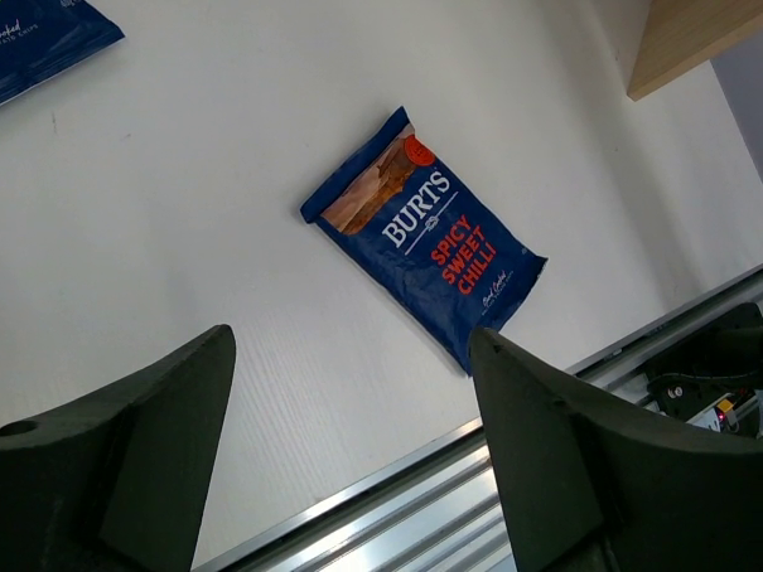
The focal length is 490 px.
> Depth to the blue bag near x=24, y=29, please. Give it in cm.
roughly 31.5 cm
> In image terms, is the blue bag near x=24, y=29 left of the end effector?
yes
